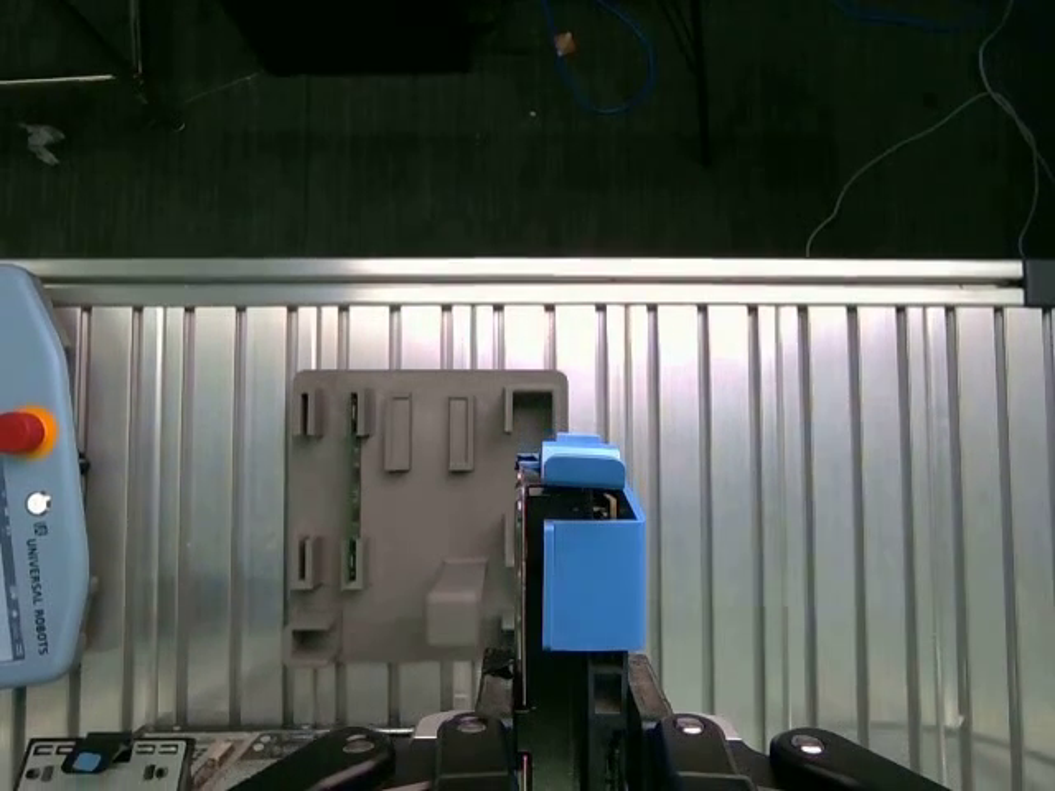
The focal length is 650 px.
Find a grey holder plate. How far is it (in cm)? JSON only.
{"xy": [414, 513], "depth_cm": 48.7}
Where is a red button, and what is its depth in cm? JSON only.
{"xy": [20, 432], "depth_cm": 43.4}
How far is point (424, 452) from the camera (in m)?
0.488
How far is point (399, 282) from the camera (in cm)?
51.1
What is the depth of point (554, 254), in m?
1.322
